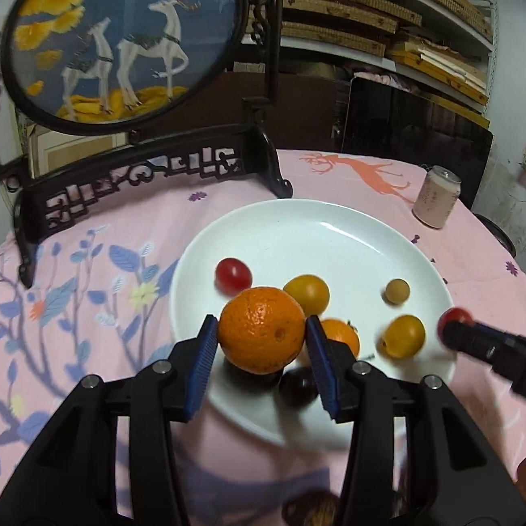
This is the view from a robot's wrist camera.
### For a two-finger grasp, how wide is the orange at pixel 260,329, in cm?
about 4.2 centimeters

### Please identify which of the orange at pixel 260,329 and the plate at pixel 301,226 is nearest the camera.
the orange

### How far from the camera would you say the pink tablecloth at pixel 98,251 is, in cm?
about 24.2 centimeters

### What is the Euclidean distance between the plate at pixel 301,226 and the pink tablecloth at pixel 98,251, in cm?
about 23.7 centimeters

